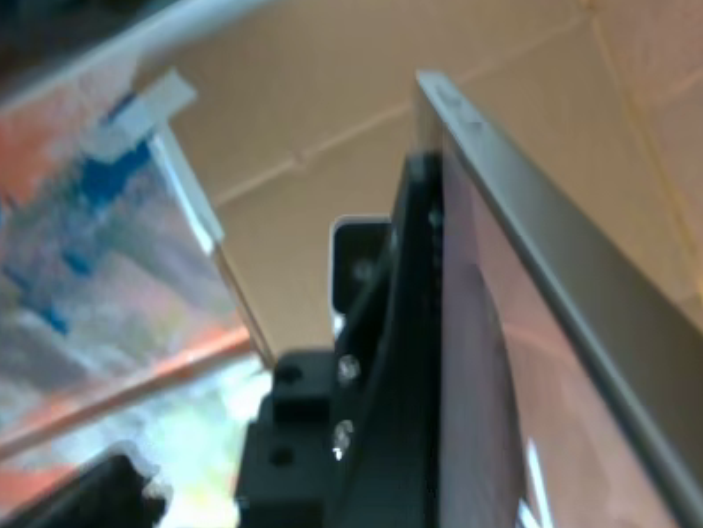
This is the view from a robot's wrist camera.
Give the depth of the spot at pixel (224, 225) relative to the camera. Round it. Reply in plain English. The spot at pixel (224, 225) sits about 84 centimeters away.
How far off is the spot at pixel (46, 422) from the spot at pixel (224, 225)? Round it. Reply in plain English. Roughly 45 centimeters in a straight line.
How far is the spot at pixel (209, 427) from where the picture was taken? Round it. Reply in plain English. Roughly 90 centimeters from the viewpoint.
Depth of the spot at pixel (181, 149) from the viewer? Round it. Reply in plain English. Approximately 84 centimeters.
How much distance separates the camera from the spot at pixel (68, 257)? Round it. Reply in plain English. 90 centimeters from the camera.
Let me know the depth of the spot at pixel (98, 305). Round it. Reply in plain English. The spot at pixel (98, 305) sits about 90 centimeters away.
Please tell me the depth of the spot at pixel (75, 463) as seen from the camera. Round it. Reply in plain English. Approximately 95 centimeters.
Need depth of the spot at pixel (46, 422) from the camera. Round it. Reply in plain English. I'd estimate 95 centimeters.
